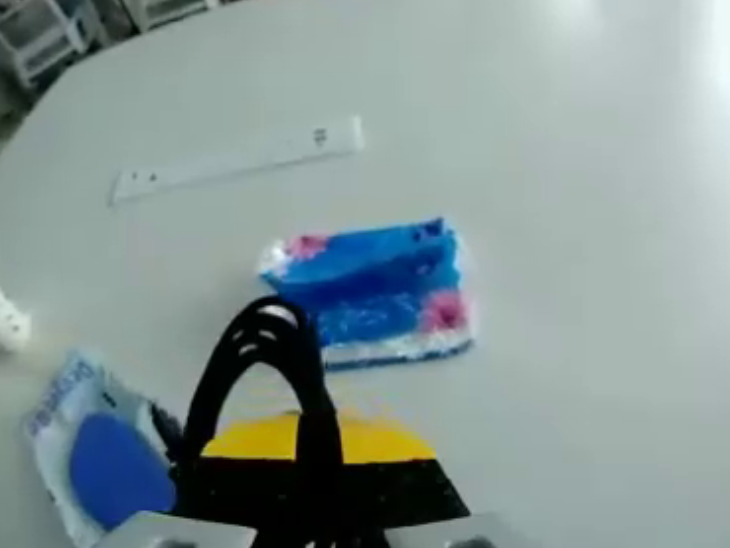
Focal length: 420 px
- Is it the case that the surface at (555, 113) is closer to the camera than the surface at (68, 416)?
- nope
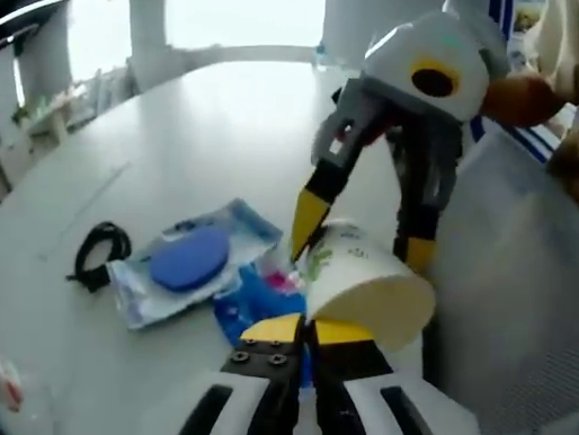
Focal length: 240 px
- Is it the case that the surface at (493, 231) is closer to the camera than the surface at (135, 159)?
- yep
